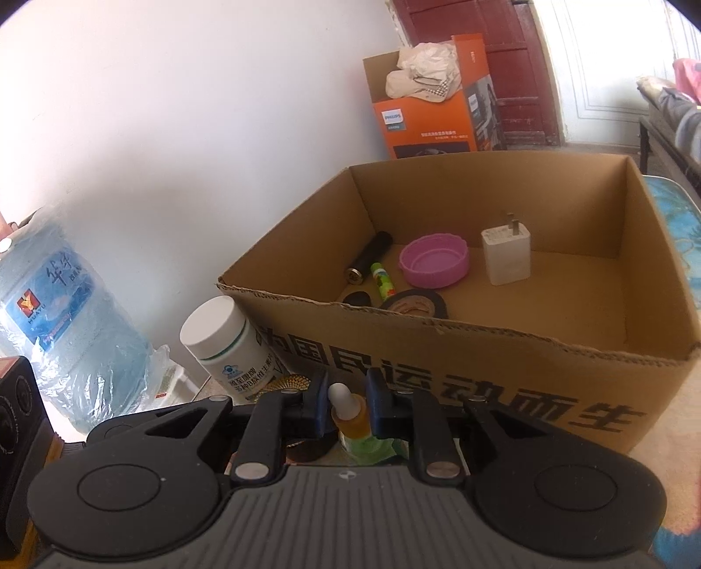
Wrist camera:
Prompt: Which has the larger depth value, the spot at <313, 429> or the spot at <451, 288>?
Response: the spot at <451, 288>

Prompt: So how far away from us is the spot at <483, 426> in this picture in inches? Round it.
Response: ~3 in

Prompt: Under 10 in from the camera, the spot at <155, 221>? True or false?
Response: false

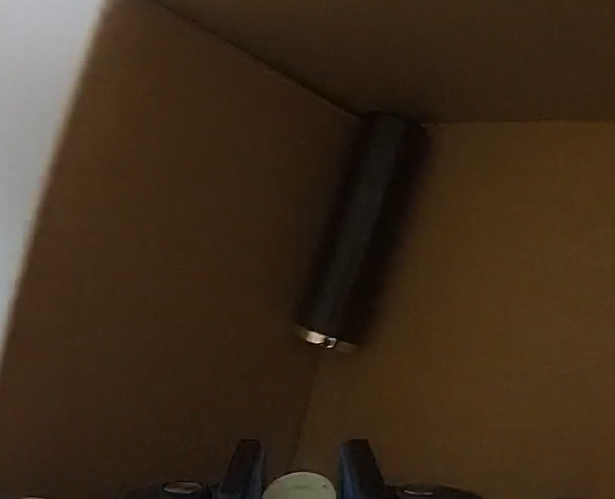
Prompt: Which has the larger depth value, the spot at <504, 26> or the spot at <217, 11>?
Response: the spot at <217, 11>

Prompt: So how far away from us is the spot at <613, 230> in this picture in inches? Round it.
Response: ~6 in

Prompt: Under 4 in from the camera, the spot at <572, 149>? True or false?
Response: false

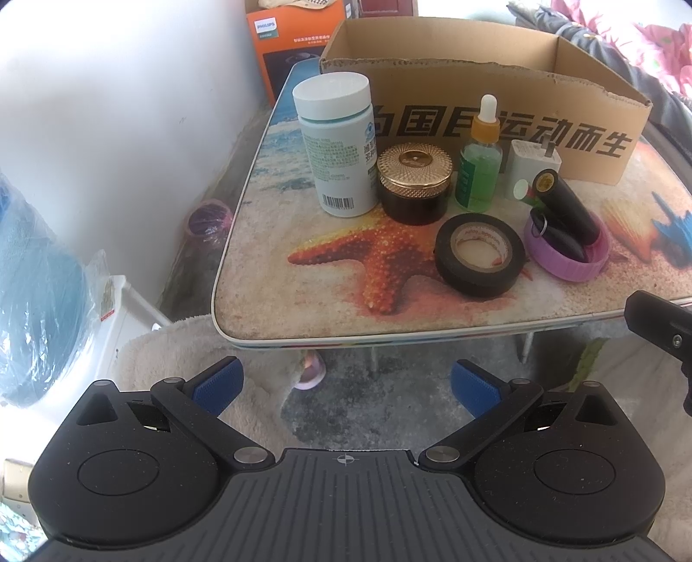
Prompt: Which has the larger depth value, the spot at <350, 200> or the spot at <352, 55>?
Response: the spot at <352, 55>

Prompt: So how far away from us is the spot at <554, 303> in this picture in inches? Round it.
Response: ~8 in

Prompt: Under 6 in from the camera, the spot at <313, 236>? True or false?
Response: false

